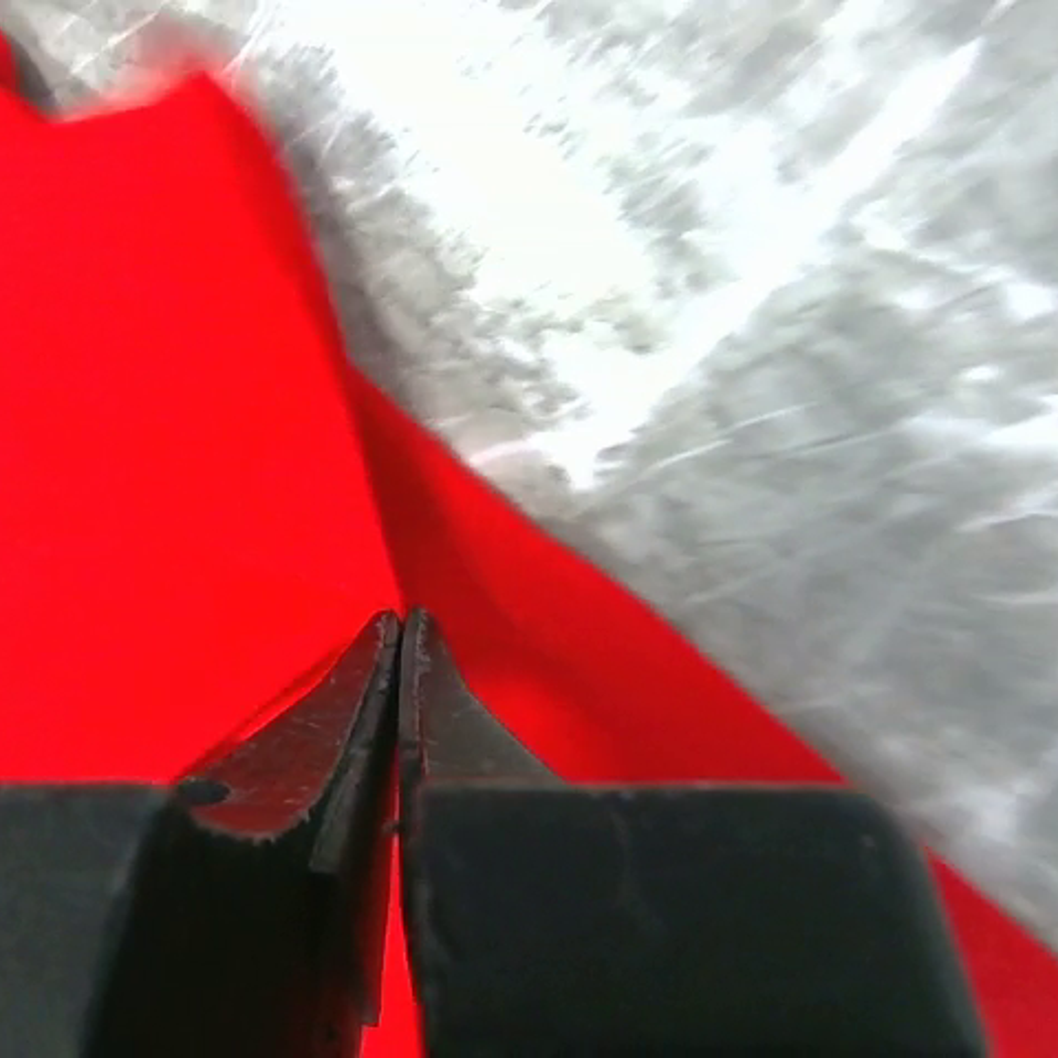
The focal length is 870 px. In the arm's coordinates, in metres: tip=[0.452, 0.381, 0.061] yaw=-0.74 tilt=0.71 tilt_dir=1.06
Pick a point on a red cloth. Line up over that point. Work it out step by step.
Red cloth: pixel (67, 486)
Going straight down, the gripper lands at: (438, 586)
Offset right in the image ~ -0.083 m
Offset up in the image ~ 0.019 m
Image right, in the arm's axes = (cos(yaw), sin(yaw)) = (cos(-0.74), sin(-0.74)) = (0.738, -0.674)
Image up, in the arm's axes = (-sin(yaw), cos(yaw)) = (0.674, 0.738)
Move = offset right * image right + offset up * image up = -0.083 * (0.738, -0.674) + 0.019 * (0.674, 0.738) = (-0.048, 0.070) m
Target = tip + move = (0.452, 0.381) + (-0.048, 0.070) = (0.404, 0.451) m
Distance to move = sqrt((-0.048)**2 + 0.070**2) = 0.085 m
Lined up already (within 0.02 m)? 0.085 >= 0.02, so no
